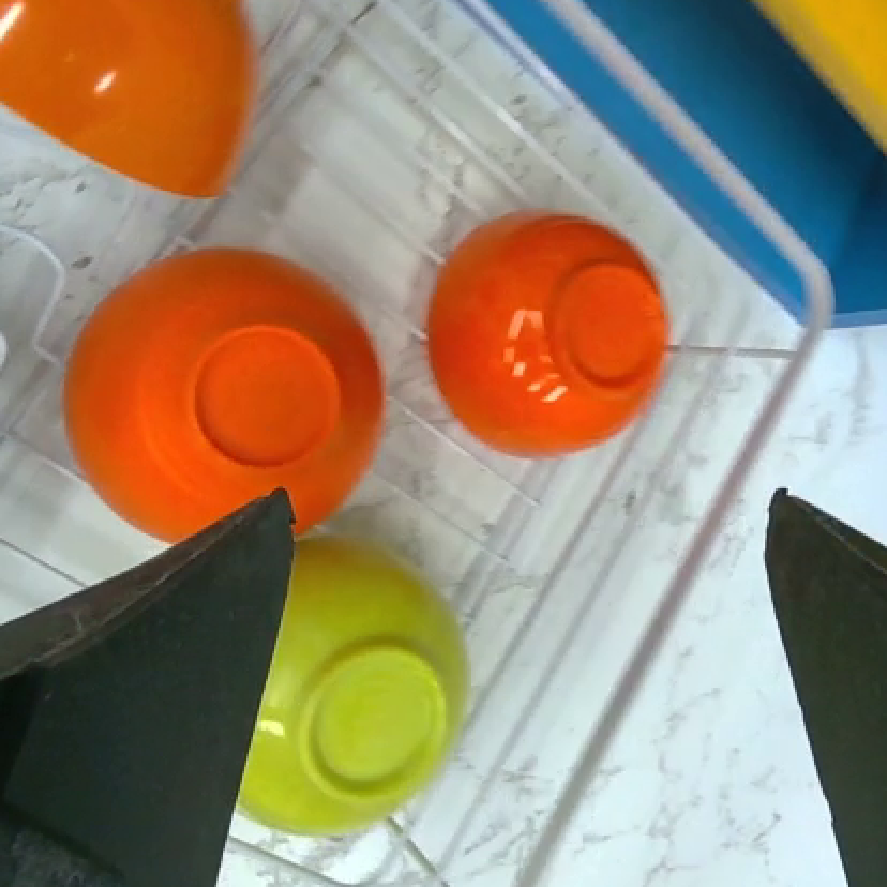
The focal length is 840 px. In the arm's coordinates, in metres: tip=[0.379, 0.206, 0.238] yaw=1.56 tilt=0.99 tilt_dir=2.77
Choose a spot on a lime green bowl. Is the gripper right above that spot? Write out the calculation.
Lime green bowl: at (365, 695)
Going straight down, the gripper lands at: (316, 475)
Error right in the picture ≈ 0.015 m
Error up in the picture ≈ -0.073 m
Picture right, in the arm's axes = (cos(yaw), sin(yaw)) = (cos(1.56), sin(1.56)) = (0.011, 1.000)
Picture up, in the arm's axes = (-sin(yaw), cos(yaw)) = (-1.000, 0.011)
Move = error right · picture right + error up · picture up = 0.015 · (0.011, 1.000) + (-0.073) · (-1.000, 0.011) = (0.073, 0.014) m
Goal = tip + move = (0.379, 0.206) + (0.073, 0.014) = (0.452, 0.220) m
Distance to move = √(0.073² + 0.014²) = 0.074 m
Lined up (within 0.02 m)? 0.074 ≥ 0.02, so no
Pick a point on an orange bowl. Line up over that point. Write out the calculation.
Orange bowl: at (223, 380)
Going straight down, the gripper lands at: (316, 475)
Error right in the picture ≈ -0.030 m
Error up in the picture ≈ 0.031 m
Picture right, in the arm's axes = (cos(yaw), sin(yaw)) = (cos(1.56), sin(1.56)) = (0.011, 1.000)
Picture up, in the arm's axes = (-sin(yaw), cos(yaw)) = (-1.000, 0.011)
Move = error right · picture right + error up · picture up = -0.030 · (0.011, 1.000) + 0.031 · (-1.000, 0.011) = (-0.031, -0.030) m
Goal = tip + move = (0.379, 0.206) + (-0.031, -0.030) = (0.348, 0.176) m
Distance to move = √((-0.031)² + (-0.030)²) = 0.043 m
Lined up to begin with (within 0.02 m)? 0.043 ≥ 0.02, so no
